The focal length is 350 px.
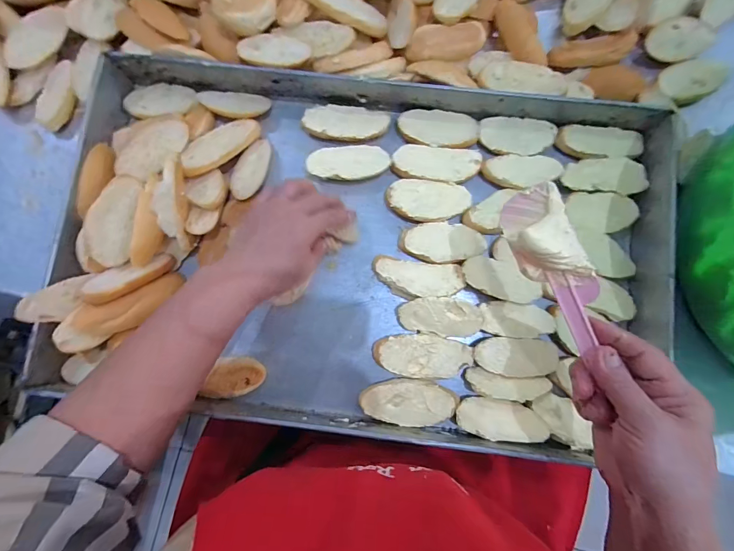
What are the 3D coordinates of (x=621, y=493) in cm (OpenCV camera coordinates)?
(17.6, 15.1, 24.5)

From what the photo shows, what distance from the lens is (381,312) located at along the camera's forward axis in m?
0.39

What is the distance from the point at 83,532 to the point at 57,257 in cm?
27.7

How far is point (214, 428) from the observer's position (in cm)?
39.7

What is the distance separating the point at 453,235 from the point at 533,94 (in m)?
0.17

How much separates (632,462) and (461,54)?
412 millimetres

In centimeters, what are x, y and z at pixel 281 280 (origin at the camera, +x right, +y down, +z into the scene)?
(-7.8, 0.4, 32.3)

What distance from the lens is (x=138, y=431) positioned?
0.829 ft

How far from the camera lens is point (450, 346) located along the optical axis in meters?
0.37

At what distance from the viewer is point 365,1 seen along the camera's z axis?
1.339 feet

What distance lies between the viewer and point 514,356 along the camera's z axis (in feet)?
1.21

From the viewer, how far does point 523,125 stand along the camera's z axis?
1.320 feet

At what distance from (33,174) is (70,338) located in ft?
0.77

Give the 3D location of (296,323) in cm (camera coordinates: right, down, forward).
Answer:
(-7.7, 5.2, 39.0)

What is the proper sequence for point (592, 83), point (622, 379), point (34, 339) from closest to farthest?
point (622, 379), point (34, 339), point (592, 83)

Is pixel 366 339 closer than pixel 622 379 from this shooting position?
No

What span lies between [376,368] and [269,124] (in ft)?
1.01

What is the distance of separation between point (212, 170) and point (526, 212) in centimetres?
31.5

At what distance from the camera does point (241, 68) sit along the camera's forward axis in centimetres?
38.2

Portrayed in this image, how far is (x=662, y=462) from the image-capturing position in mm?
215

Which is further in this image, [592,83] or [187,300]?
[592,83]

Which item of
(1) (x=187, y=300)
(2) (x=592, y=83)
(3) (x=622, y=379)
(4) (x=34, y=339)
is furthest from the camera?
(2) (x=592, y=83)

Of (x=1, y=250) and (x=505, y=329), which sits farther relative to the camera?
(x=1, y=250)
